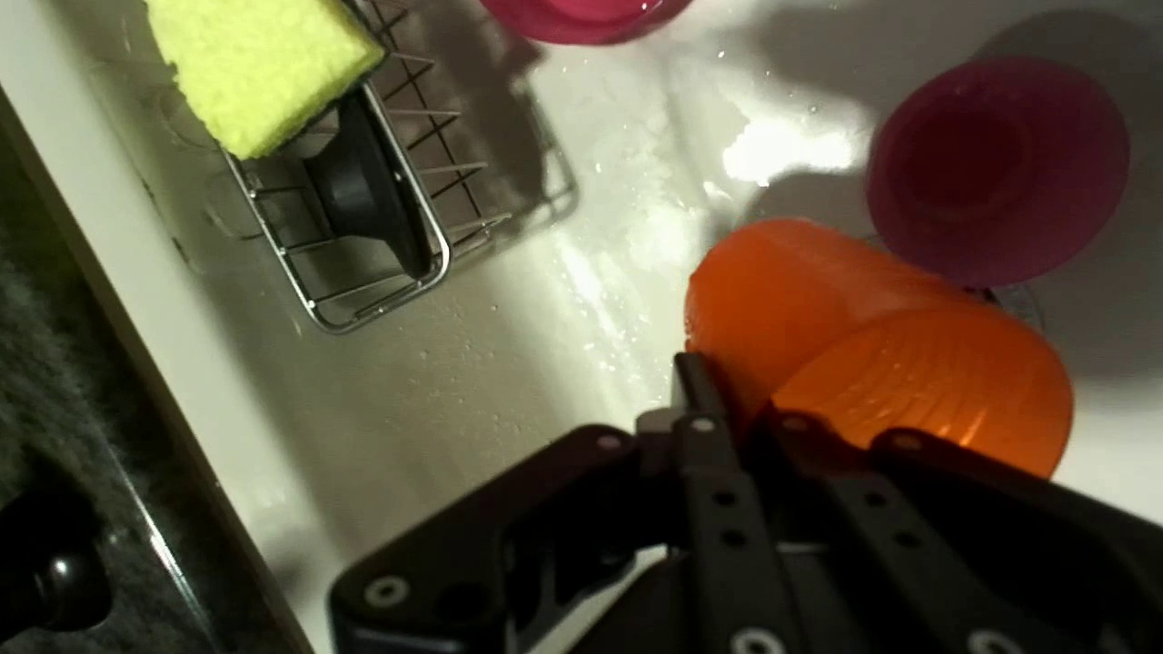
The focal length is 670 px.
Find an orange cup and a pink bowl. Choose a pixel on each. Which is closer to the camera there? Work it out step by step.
Orange cup: at (805, 301), depth ≈ 14.9 cm
Pink bowl: at (999, 164), depth ≈ 28.7 cm
Compare the depths: 14.9 < 28.7
Answer: orange cup
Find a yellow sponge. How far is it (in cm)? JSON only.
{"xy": [268, 55], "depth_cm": 20.9}
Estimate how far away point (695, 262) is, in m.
0.349
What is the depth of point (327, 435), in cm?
24.8
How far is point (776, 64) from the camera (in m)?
0.312
